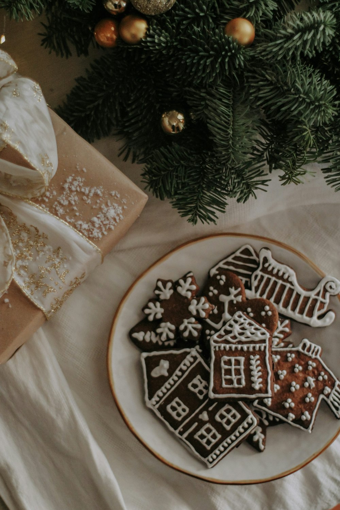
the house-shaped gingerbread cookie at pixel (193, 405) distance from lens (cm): 49.3
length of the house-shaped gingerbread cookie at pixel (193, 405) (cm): 10.5
